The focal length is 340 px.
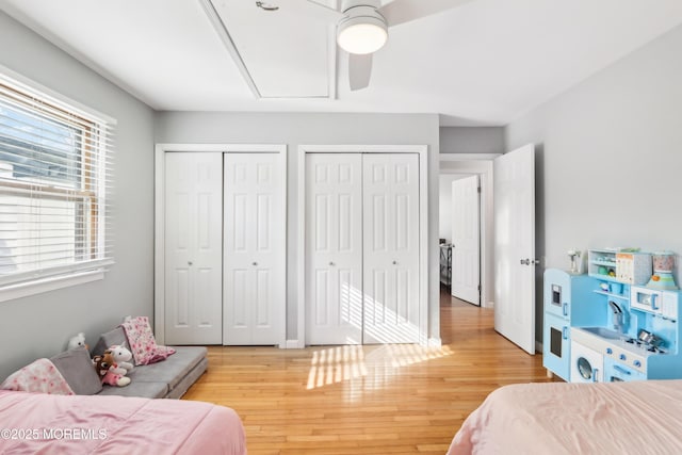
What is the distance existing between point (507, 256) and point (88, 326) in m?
4.01

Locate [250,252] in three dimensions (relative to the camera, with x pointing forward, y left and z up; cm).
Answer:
(363, 96, -26)

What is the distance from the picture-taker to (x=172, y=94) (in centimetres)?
315

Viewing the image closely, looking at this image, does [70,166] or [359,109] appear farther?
[359,109]

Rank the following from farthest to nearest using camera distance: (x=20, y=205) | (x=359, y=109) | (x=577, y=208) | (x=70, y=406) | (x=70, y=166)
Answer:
(x=359, y=109) → (x=577, y=208) → (x=70, y=166) → (x=20, y=205) → (x=70, y=406)

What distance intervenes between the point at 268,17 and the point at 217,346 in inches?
123

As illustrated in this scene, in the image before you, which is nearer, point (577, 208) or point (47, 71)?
point (47, 71)

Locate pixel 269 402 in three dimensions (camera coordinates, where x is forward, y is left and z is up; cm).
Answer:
(250, 53, -128)

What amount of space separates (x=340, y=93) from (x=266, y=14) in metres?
1.26

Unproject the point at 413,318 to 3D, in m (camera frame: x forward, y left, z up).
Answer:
(3.67, -0.79, -0.98)

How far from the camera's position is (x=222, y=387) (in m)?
2.74

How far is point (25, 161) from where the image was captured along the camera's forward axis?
207 cm

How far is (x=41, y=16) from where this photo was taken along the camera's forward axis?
197cm

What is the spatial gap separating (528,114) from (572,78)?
2.78 ft

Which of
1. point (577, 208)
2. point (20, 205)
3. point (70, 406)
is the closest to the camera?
point (70, 406)

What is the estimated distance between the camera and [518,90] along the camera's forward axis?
3.07 m

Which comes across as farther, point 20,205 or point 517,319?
point 517,319

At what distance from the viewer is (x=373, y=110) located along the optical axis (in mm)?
3555

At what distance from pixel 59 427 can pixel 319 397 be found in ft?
5.31

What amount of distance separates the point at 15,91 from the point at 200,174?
166cm

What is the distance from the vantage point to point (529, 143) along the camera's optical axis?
362cm

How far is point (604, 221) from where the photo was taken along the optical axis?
2.68 m

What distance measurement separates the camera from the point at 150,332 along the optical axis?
2973 mm
